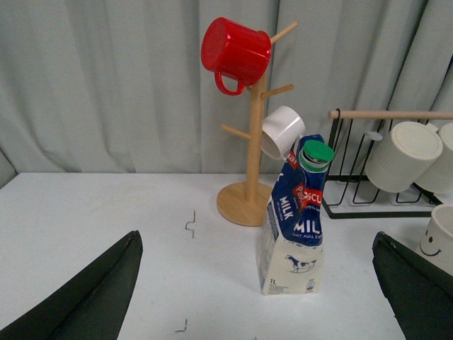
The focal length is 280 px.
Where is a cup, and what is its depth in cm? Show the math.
Pixel: (235, 49)
Endpoints: (221, 91), (244, 26)
Apparent size = √((244 - 221)² + (91 - 26)²) = 69 px
Real size ≈ 8.4 cm
Distance from the camera = focal length · real size / apparent size = 280 · 8.4 / 69 = 34.1 cm
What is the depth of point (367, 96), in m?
0.51
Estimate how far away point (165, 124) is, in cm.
53.9
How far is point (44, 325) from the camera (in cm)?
6.0
